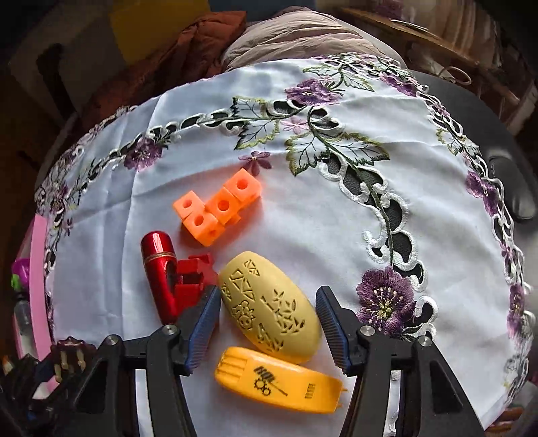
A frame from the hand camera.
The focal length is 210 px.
Would a 4 cm gap between the fingers be wide enough for the orange block at (223, 205)?
Options: Yes | No
Yes

Hey, how would you shift the orange block at (223, 205) so it ends up where the red cylinder at (155, 244) is? Use the camera's left/right, up/down and forward/back.
Options: 4.9 cm to the right, 2.8 cm down, 0.9 cm back | 4.9 cm to the left, 2.8 cm down, 0.9 cm back | 4.9 cm to the left, 2.8 cm up, 0.9 cm back | 4.9 cm to the right, 2.8 cm up, 0.9 cm back
4.9 cm to the left, 2.8 cm down, 0.9 cm back

